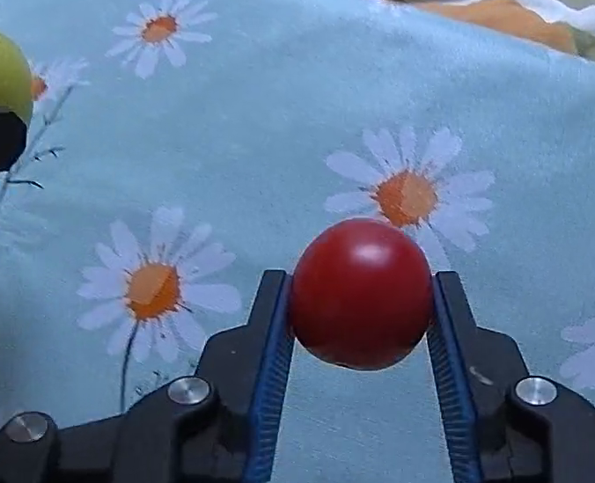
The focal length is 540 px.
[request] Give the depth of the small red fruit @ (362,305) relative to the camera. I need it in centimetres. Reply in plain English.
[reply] The camera is separated from the small red fruit @ (362,305) by 10.5 cm.
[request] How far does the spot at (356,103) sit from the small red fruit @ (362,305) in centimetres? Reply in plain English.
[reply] Going straight from the small red fruit @ (362,305) to the spot at (356,103) covers 12.6 cm.
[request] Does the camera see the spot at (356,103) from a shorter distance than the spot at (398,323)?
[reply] Nope.
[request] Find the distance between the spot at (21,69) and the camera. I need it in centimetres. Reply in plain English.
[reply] The image puts the spot at (21,69) at a depth of 14.8 cm.
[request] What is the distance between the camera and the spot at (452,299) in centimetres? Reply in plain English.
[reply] From where the picture was taken, the spot at (452,299) is about 10.4 cm away.
